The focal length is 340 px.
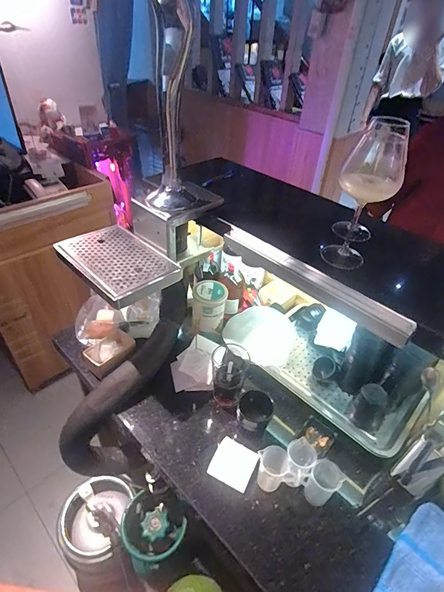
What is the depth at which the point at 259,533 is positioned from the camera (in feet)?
1.932

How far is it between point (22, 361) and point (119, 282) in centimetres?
118.4

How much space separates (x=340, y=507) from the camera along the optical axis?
627mm

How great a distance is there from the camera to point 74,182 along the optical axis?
5.271ft

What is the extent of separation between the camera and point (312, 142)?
2.266 m

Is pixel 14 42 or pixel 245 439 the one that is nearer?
pixel 245 439

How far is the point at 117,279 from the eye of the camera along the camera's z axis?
27.18 inches

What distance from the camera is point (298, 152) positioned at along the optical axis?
2.416 metres

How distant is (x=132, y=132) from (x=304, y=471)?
2.173m

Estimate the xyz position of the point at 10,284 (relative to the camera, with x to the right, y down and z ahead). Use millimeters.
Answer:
(-854, -45, 1370)

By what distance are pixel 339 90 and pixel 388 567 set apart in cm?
228.2

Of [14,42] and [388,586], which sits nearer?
[388,586]

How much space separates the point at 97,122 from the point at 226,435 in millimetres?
1974

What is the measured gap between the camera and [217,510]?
2.009ft

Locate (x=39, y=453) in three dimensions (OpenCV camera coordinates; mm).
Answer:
(-806, 697, 1501)

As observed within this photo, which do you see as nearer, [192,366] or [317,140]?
[192,366]

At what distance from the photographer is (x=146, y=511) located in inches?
29.32

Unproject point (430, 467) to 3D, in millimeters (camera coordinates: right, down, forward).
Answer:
(367, 301, 597)

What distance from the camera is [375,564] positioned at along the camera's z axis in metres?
0.566

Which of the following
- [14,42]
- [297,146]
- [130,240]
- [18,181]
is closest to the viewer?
[130,240]

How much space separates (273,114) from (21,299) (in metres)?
2.020

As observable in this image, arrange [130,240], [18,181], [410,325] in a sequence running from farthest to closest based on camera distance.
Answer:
[18,181] > [130,240] > [410,325]

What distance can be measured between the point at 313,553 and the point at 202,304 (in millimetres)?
525
